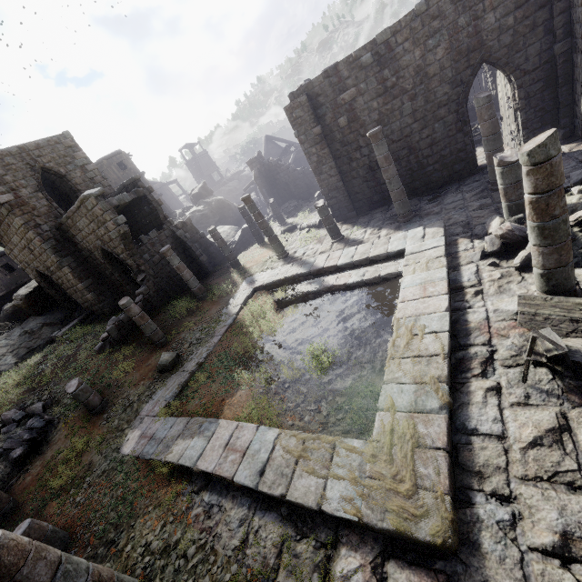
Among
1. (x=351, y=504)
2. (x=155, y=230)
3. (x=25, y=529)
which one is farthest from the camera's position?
(x=155, y=230)

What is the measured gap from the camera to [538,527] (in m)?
3.66

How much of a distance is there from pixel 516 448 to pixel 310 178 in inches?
993

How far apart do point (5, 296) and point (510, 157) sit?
39.5 meters

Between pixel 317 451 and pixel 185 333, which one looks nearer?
pixel 317 451

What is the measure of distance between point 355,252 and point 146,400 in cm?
979

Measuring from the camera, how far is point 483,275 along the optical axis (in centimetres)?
761

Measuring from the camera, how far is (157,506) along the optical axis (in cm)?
673

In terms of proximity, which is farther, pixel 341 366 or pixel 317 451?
pixel 341 366

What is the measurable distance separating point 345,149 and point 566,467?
14.4m

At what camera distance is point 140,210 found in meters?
18.2

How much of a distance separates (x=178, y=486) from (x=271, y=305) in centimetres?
755

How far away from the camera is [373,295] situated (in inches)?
391

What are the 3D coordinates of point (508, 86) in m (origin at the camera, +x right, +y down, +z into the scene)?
(8.65, -8.11, 11.55)

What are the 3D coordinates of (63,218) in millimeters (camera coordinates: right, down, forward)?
(-12684, -4025, 16203)

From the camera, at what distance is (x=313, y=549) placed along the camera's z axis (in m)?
4.63

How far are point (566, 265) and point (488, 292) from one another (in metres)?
1.86

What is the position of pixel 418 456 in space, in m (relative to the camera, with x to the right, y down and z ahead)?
(2.03, 2.64, 4.63)

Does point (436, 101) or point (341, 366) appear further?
point (436, 101)

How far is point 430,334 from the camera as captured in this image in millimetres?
6539

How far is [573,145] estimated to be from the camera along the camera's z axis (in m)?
10.6

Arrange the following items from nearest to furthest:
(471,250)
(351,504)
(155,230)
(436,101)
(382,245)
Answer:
1. (351,504)
2. (471,250)
3. (382,245)
4. (436,101)
5. (155,230)

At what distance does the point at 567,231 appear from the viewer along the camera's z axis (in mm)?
5062
